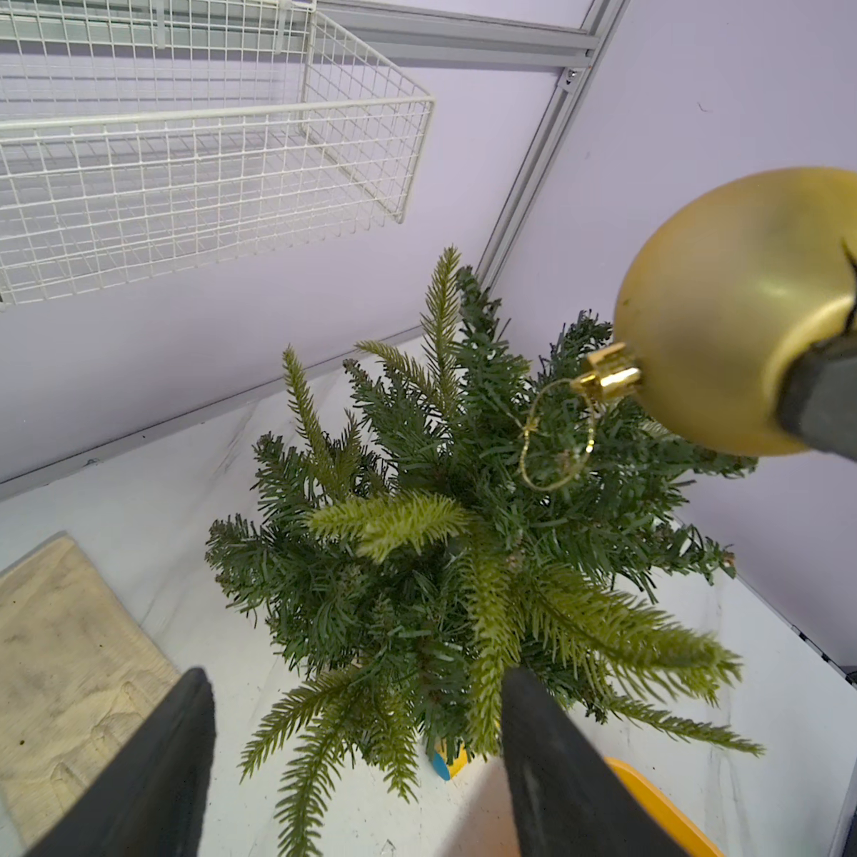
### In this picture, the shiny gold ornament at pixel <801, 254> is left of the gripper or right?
Right.

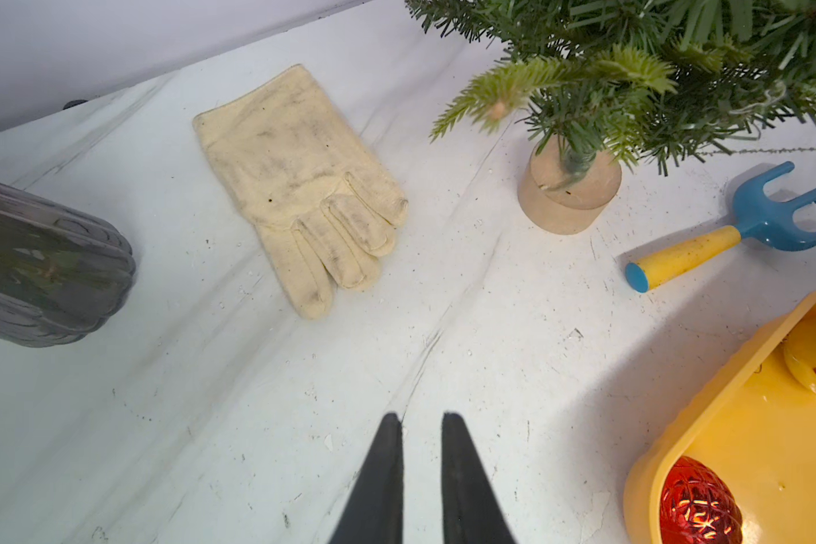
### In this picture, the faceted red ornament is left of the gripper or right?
Right.

